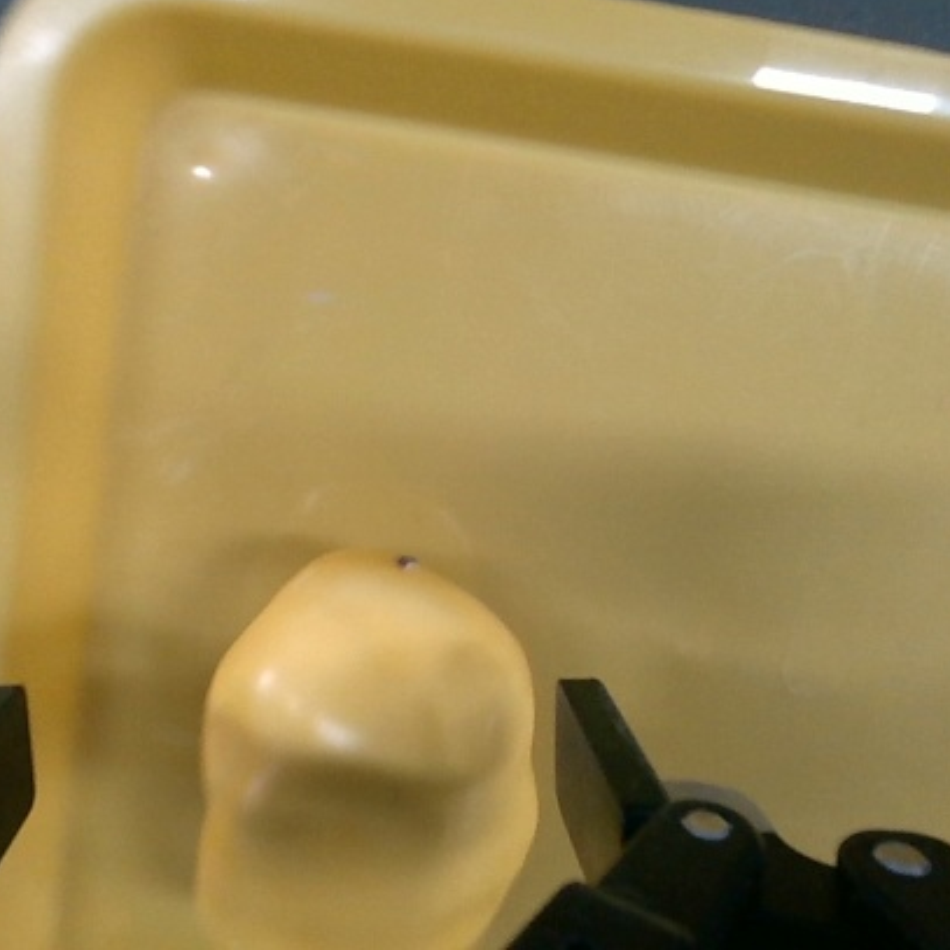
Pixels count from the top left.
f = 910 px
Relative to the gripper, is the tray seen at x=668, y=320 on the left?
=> no
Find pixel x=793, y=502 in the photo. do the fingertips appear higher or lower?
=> Lower.
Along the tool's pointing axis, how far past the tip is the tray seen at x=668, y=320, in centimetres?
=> 4.6 centimetres forward.
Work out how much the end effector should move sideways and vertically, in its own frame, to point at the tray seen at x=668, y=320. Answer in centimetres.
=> 8.1 centimetres right, 7.6 centimetres up.
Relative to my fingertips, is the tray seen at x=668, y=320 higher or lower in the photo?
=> Higher.
